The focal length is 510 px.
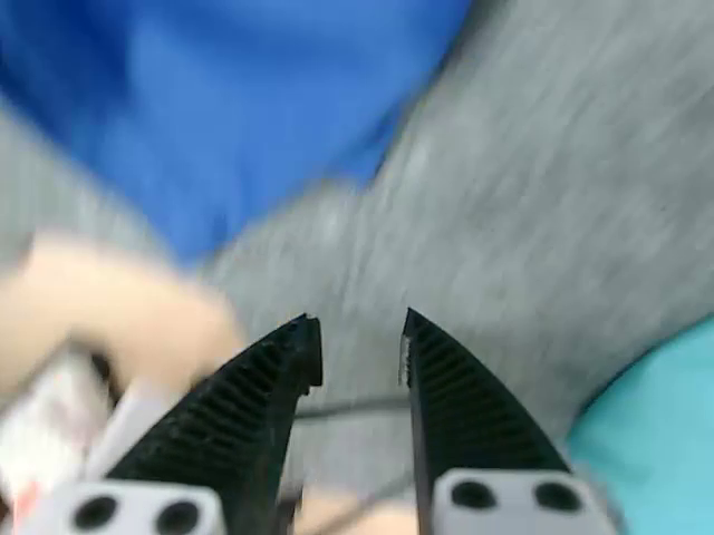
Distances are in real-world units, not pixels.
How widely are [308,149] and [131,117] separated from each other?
2.24 inches

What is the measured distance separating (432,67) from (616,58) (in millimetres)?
52

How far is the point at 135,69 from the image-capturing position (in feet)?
0.509

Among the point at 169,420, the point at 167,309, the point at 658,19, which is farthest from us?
the point at 167,309

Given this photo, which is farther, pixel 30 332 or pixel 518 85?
pixel 30 332

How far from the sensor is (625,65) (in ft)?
0.478

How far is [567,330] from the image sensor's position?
7.37 inches

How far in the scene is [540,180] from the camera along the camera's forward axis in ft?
0.528

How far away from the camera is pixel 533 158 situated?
0.519ft

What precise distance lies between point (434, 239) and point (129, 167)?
104 millimetres

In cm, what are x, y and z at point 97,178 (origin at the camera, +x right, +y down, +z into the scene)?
(-8.4, -2.8, 16.9)

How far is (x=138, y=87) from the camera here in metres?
0.157

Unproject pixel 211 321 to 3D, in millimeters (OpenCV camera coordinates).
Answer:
(-53, 23, 192)

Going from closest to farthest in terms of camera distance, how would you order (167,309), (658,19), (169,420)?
1. (169,420)
2. (658,19)
3. (167,309)

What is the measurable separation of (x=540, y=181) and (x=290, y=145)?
8.0cm

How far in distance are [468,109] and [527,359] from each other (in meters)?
0.098

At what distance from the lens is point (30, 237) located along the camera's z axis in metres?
0.177

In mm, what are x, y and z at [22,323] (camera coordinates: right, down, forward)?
(-125, 24, 194)

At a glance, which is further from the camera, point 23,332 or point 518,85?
point 23,332

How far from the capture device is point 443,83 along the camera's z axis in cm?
15.1

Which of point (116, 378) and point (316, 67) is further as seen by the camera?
point (116, 378)

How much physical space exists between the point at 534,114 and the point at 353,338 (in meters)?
0.100

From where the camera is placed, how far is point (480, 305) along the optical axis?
0.600ft
